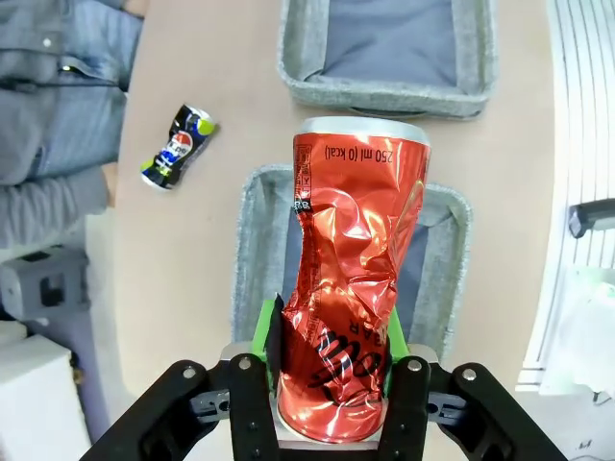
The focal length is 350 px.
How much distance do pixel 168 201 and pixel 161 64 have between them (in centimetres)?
20.7

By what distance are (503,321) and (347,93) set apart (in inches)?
12.38

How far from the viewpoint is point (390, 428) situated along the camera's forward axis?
0.271 feet

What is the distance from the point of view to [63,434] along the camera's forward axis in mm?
1473

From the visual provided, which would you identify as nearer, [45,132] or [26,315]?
[45,132]

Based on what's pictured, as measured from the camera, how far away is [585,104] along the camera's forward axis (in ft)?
1.440

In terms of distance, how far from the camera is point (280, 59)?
1.046ft

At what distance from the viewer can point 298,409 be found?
0.436ft

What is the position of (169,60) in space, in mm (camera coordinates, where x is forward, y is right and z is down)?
(438, -208, -257)

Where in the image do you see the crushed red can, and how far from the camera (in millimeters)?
(356,268), 120 millimeters

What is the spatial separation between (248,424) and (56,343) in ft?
7.771

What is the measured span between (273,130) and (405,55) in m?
0.185

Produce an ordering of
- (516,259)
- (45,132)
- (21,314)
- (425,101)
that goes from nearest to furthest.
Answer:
(425,101), (516,259), (45,132), (21,314)

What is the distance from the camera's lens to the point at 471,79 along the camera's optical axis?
1.134 ft

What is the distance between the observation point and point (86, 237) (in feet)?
5.173

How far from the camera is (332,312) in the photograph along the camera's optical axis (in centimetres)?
12.4

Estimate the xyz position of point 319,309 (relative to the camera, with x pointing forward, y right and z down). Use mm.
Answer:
(126, 3, 27)

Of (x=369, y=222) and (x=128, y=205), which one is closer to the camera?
(x=369, y=222)
